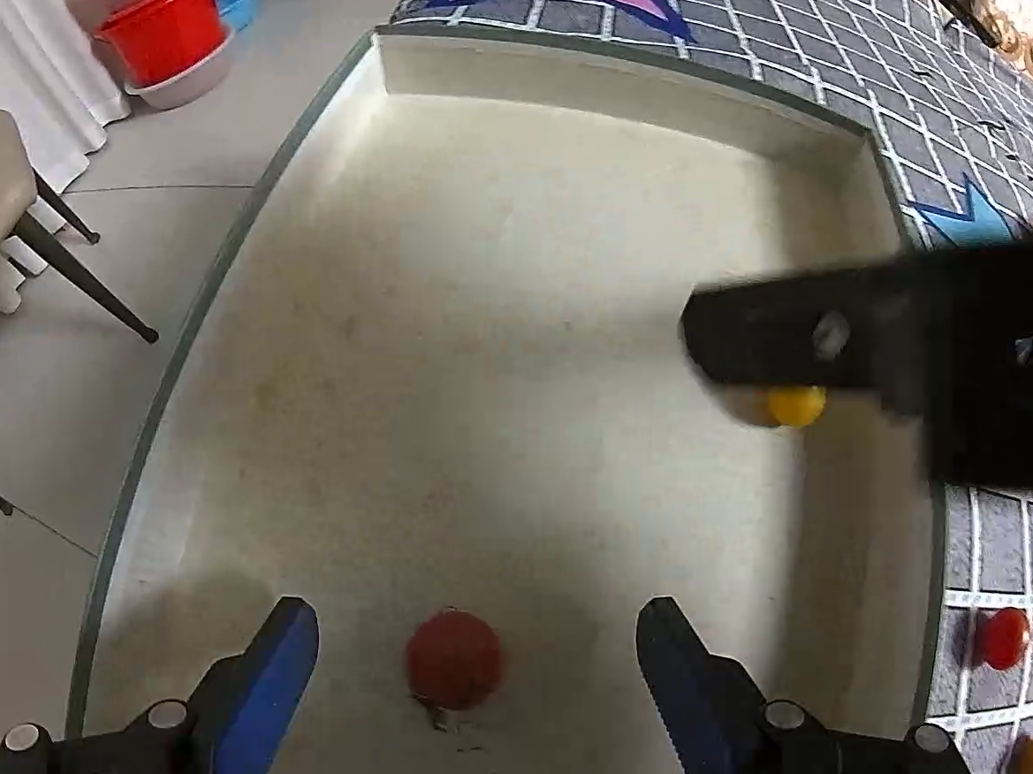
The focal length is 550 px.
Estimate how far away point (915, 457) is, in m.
0.120
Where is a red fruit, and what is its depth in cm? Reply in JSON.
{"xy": [453, 654], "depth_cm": 11.5}
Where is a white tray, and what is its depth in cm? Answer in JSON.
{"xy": [438, 390], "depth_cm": 15.2}
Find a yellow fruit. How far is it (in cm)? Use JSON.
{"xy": [797, 406], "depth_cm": 13.3}
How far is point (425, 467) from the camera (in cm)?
14.6
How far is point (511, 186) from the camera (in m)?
0.176
